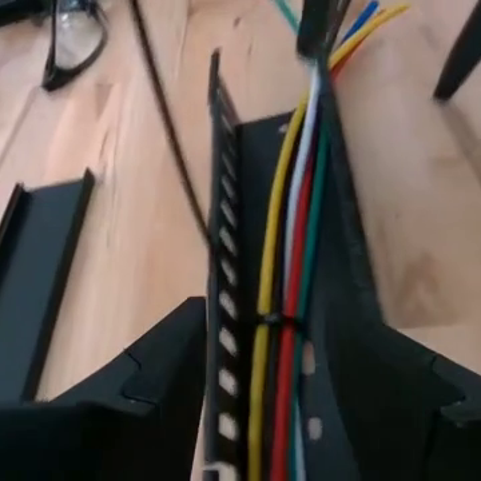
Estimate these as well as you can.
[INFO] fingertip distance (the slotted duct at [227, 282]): 63 millimeters
